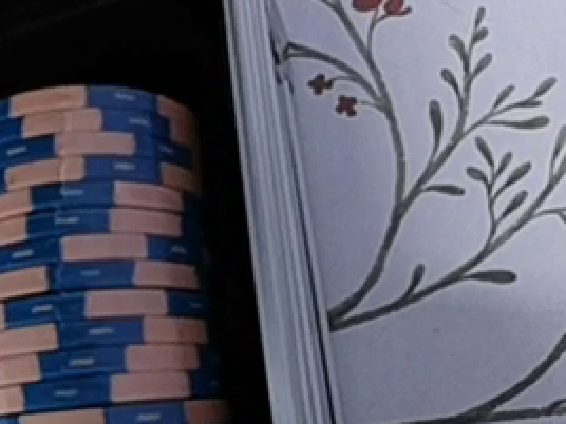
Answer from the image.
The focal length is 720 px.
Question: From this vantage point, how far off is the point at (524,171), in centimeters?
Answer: 11.5 centimeters

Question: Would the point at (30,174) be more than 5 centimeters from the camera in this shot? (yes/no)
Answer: Yes

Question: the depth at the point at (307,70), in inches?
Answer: 5.1 inches

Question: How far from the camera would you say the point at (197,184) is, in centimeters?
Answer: 9.5 centimeters

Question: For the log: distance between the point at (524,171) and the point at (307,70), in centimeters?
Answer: 4.3 centimeters

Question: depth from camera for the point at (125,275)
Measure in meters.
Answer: 0.084 meters

